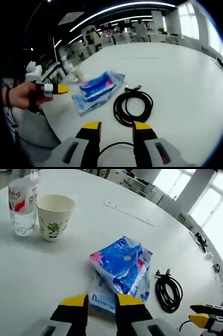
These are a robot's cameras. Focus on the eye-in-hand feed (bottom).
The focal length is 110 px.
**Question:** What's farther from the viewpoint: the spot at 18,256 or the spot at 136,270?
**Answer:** The spot at 136,270

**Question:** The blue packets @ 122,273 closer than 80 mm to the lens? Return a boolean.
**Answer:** False

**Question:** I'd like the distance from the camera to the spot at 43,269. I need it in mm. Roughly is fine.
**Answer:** About 168 mm

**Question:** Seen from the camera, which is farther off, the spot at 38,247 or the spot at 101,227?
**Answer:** The spot at 101,227

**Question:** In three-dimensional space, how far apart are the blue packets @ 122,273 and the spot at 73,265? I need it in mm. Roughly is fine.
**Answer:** About 93 mm

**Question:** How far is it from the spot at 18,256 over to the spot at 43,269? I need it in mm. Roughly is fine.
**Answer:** About 61 mm

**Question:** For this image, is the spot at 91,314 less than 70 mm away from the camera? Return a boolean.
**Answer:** False

